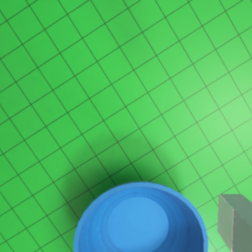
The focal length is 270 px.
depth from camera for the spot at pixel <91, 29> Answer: around 201 millimetres
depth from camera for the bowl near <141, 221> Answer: around 215 millimetres
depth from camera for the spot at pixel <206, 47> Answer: around 204 millimetres
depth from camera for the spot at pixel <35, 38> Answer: around 201 millimetres
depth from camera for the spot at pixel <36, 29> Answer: around 200 millimetres
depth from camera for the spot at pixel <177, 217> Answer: around 209 millimetres
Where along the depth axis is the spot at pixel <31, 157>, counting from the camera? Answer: around 211 millimetres
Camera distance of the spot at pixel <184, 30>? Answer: around 202 millimetres
